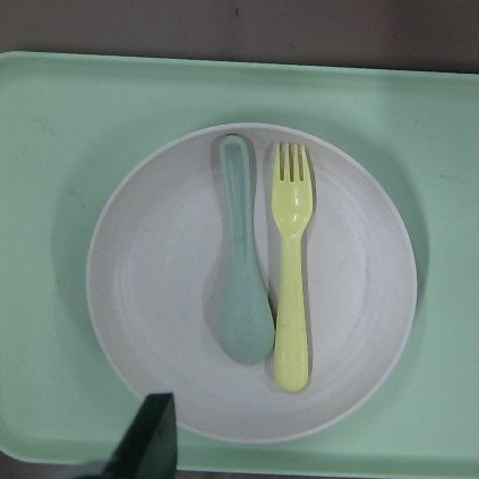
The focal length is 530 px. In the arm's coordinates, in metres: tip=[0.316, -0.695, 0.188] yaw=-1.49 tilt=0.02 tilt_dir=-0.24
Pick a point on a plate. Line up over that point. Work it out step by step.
Plate: at (156, 259)
Spot straight below the gripper: (311, 276)
Offset right in the image ≈ -0.099 m
Offset up in the image ≈ 0.014 m
Image right, in the arm's axes = (cos(yaw), sin(yaw)) = (cos(-1.49), sin(-1.49)) = (0.081, -0.997)
Image up, in the arm's axes = (-sin(yaw), cos(yaw)) = (0.997, 0.081)
Move = offset right · image right + offset up · image up = -0.099 · (0.081, -0.997) + 0.014 · (0.997, 0.081) = (0.006, 0.100) m
Goal = tip + move = (0.316, -0.695) + (0.006, 0.100) = (0.322, -0.595) m
Length of the move = √(0.006² + 0.100²) = 0.100 m
Lined up already (within 0.02 m)? 0.100 ≥ 0.02, so no
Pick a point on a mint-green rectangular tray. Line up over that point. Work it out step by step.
Mint-green rectangular tray: at (478, 156)
Spot straight below the gripper: (311, 276)
Offset right in the image ≈ 0.107 m
Offset up in the image ≈ 0.076 m
Image right, in the arm's axes = (cos(yaw), sin(yaw)) = (cos(-1.49), sin(-1.49)) = (0.081, -0.997)
Image up, in the arm's axes = (-sin(yaw), cos(yaw)) = (0.997, 0.081)
Move = offset right · image right + offset up · image up = 0.107 · (0.081, -0.997) + 0.076 · (0.997, 0.081) = (0.084, -0.101) m
Goal = tip + move = (0.316, -0.695) + (0.084, -0.101) = (0.400, -0.796) m
Length of the move = √(0.084² + (-0.101)²) = 0.131 m
Lined up already (within 0.02 m)? 0.131 ≥ 0.02, so no
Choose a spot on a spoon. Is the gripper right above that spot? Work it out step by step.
Spoon: at (247, 321)
Spot straight below the gripper: (311, 276)
Offset right in the image ≈ -0.042 m
Offset up in the image ≈ -0.028 m
Image right, in the arm's axes = (cos(yaw), sin(yaw)) = (cos(-1.49), sin(-1.49)) = (0.081, -0.997)
Image up, in the arm's axes = (-sin(yaw), cos(yaw)) = (0.997, 0.081)
Move = offset right · image right + offset up · image up = -0.042 · (0.081, -0.997) + (-0.028) · (0.997, 0.081) = (-0.031, 0.040) m
Goal = tip + move = (0.316, -0.695) + (-0.031, 0.040) = (0.285, -0.655) m
Length of the move = √((-0.031)² + 0.040²) = 0.051 m
Lined up (within 0.02 m)? 0.051 ≥ 0.02, so no
